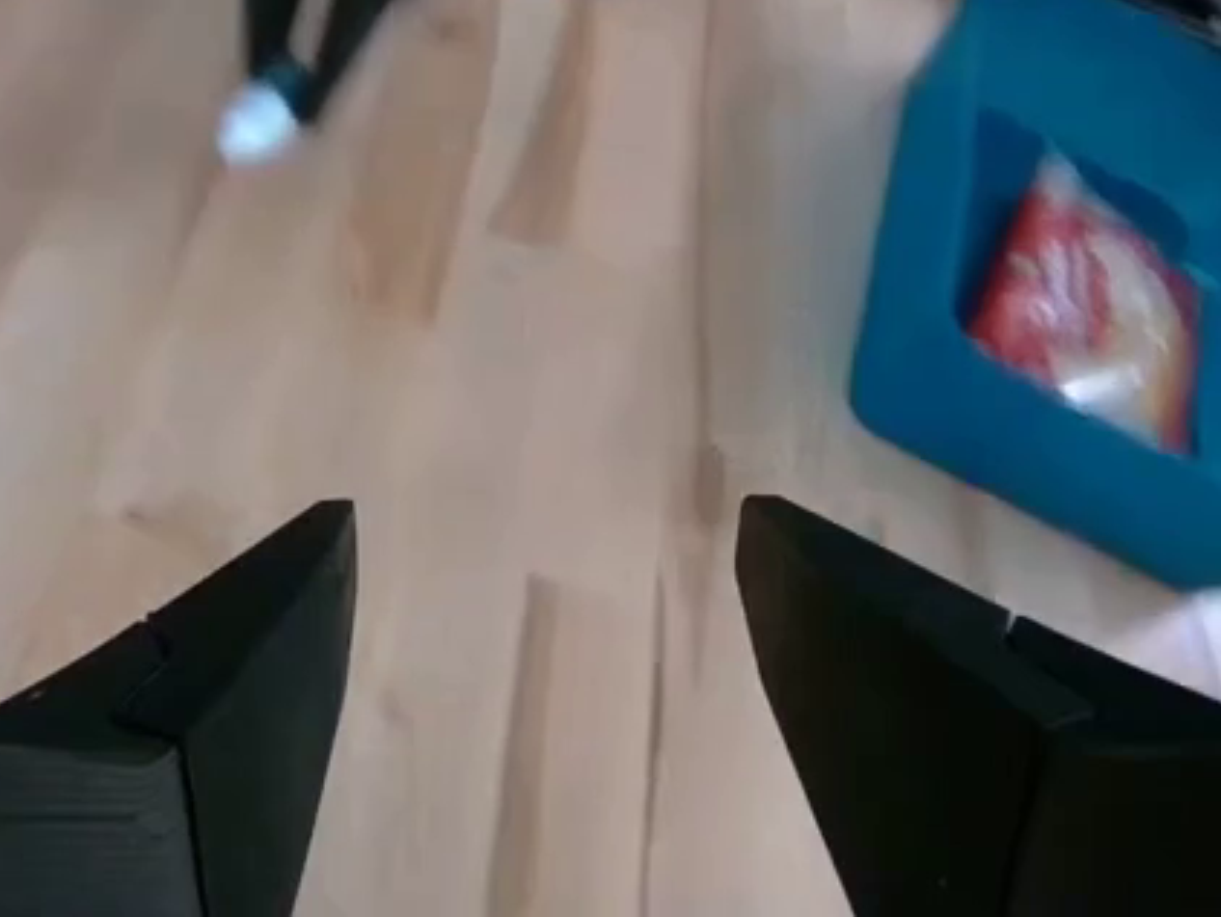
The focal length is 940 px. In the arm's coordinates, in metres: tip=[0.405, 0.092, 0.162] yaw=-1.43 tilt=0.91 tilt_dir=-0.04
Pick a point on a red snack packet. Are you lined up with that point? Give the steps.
Red snack packet: pixel (1086, 319)
Going straight down, the gripper lands at: (376, 775)
Error right in the picture ≈ 0.287 m
Error up in the picture ≈ 0.186 m
Picture right, in the arm's axes = (cos(yaw), sin(yaw)) = (cos(-1.43), sin(-1.43)) = (0.140, -0.990)
Picture up, in the arm's axes = (-sin(yaw), cos(yaw)) = (0.990, 0.140)
Move = error right × picture right + error up × picture up = 0.287 × (0.140, -0.990) + 0.186 × (0.990, 0.140) = (0.224, -0.258) m
Goal = tip + move = (0.405, 0.092) + (0.224, -0.258) = (0.629, -0.166) m
Distance to move = √(0.224² + (-0.258)²) = 0.342 m
Lined up (within 0.02 m)? 0.342 ≥ 0.02, so no
